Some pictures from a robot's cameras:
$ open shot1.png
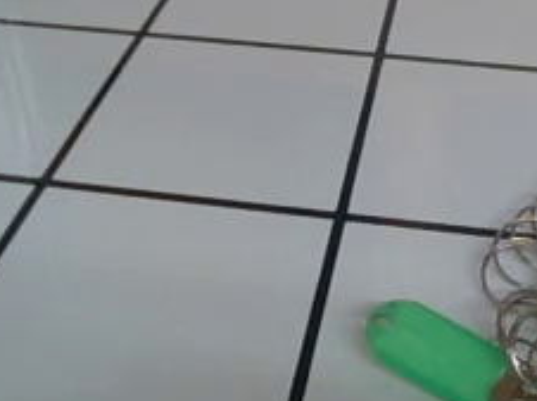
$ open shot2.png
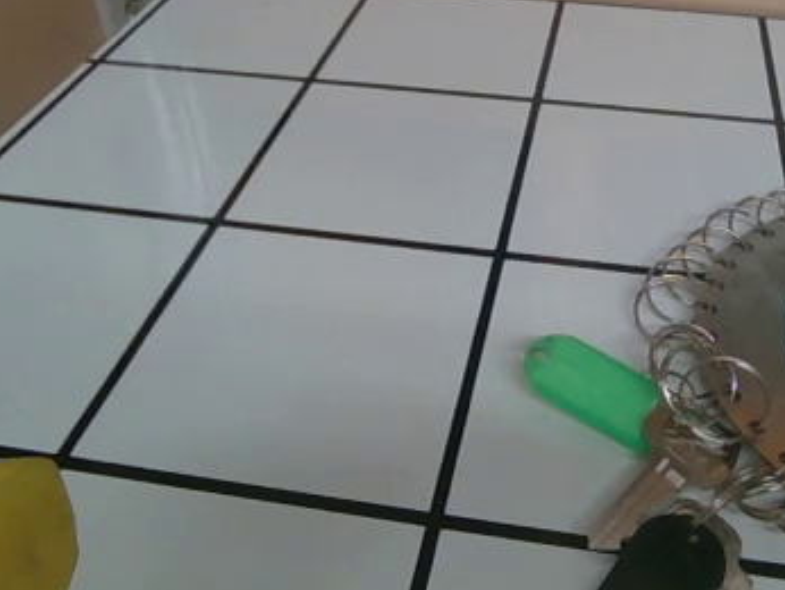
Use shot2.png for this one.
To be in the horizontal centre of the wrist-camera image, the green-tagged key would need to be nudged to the left.
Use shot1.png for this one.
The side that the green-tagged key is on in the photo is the right.
